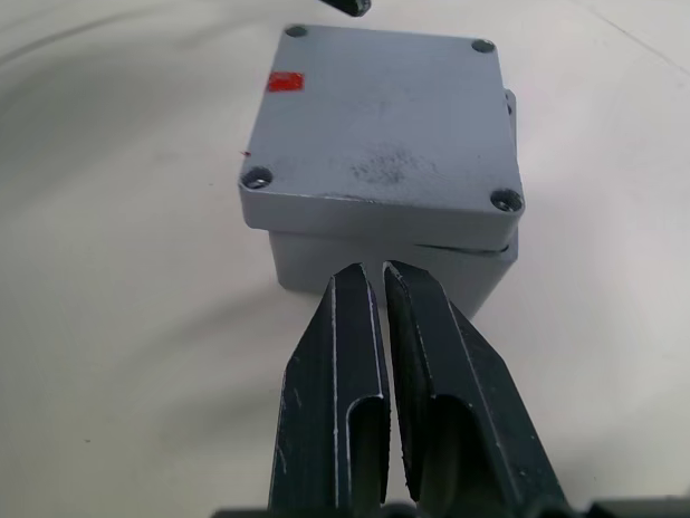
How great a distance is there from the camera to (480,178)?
0.10 metres

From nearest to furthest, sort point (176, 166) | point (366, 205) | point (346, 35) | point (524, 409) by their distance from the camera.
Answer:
point (524, 409) < point (366, 205) < point (346, 35) < point (176, 166)

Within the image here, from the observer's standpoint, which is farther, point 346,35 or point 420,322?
point 346,35

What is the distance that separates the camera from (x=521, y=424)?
0.06 m

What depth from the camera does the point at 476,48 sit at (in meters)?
0.14

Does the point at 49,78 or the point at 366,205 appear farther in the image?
the point at 49,78

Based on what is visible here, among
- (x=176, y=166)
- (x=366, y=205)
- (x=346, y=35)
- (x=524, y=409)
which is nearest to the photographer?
(x=524, y=409)

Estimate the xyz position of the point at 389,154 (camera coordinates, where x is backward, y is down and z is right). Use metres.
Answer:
(-0.109, -0.026, 0.011)

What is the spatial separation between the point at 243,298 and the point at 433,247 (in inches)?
2.74

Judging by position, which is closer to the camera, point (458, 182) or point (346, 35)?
point (458, 182)

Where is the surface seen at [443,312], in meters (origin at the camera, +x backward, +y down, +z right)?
(-0.085, 0.010, 0.019)

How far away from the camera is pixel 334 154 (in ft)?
0.36

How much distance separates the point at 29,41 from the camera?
229mm

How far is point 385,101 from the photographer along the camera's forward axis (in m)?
0.12

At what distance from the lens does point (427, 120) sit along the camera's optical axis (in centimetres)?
11.8

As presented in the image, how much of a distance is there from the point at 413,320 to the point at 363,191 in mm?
35

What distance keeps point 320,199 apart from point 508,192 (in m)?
0.04

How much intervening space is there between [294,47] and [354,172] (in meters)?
0.06

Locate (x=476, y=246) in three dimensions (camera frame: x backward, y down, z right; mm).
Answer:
(-110, -3, 32)

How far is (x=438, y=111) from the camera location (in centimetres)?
12.1

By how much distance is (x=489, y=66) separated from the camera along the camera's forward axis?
5.33 inches

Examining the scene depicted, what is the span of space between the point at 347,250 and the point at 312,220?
16mm

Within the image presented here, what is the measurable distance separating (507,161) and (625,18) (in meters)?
0.25
